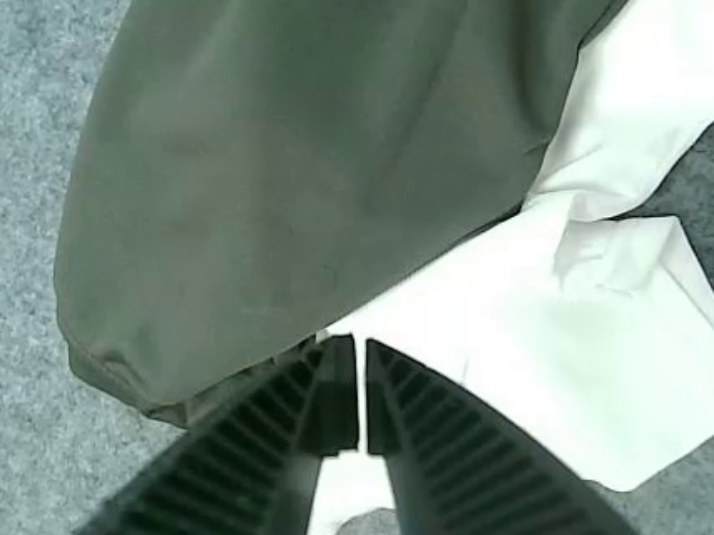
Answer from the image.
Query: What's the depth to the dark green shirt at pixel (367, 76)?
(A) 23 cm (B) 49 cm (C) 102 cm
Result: (A) 23 cm
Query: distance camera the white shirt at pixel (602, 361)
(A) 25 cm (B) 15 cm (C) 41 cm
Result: (A) 25 cm
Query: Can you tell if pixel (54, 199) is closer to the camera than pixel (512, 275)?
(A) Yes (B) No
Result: (B) No
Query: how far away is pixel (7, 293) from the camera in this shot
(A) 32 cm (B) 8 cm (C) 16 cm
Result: (A) 32 cm
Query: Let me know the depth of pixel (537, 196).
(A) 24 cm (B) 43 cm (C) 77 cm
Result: (A) 24 cm
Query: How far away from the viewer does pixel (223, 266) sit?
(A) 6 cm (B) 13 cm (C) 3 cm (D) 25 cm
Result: (D) 25 cm
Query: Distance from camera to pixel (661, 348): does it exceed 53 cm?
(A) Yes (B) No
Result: (B) No
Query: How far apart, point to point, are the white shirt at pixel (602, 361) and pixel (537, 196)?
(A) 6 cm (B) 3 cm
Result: (A) 6 cm
